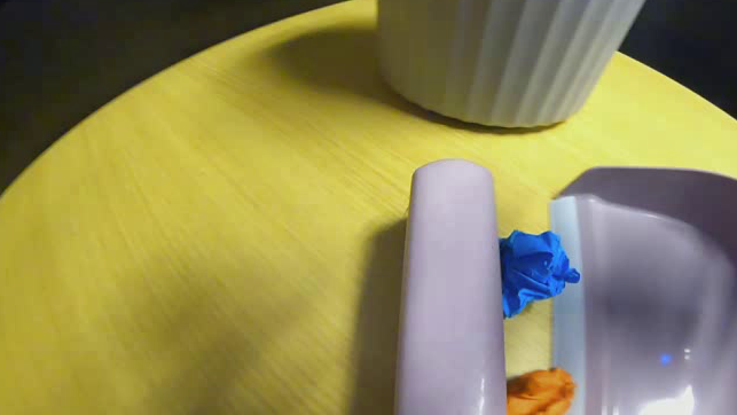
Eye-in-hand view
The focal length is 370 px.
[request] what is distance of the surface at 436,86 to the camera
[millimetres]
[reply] About 239 mm.
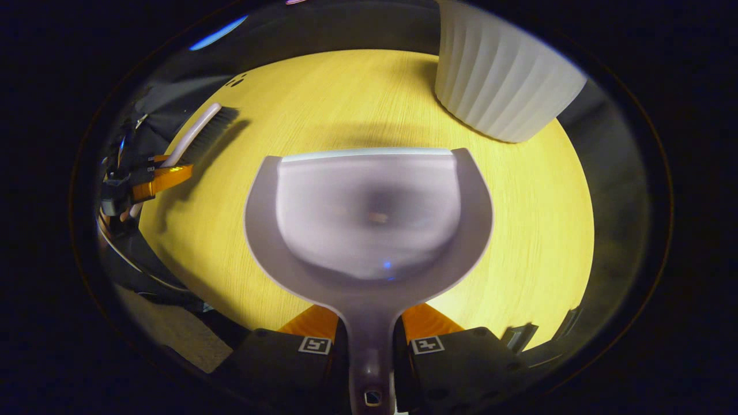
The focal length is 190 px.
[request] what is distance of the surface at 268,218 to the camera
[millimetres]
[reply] About 150 mm.
